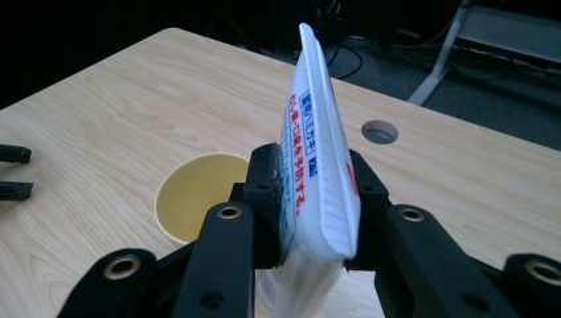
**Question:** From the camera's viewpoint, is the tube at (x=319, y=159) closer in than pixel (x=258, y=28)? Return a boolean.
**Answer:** true

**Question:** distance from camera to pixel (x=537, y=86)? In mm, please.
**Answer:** 1481

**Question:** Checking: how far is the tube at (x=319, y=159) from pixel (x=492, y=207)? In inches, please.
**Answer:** 13.1

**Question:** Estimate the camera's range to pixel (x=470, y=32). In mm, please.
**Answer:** 1320

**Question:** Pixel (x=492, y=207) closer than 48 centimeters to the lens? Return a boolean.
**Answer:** true

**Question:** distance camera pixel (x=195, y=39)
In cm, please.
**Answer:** 62.0

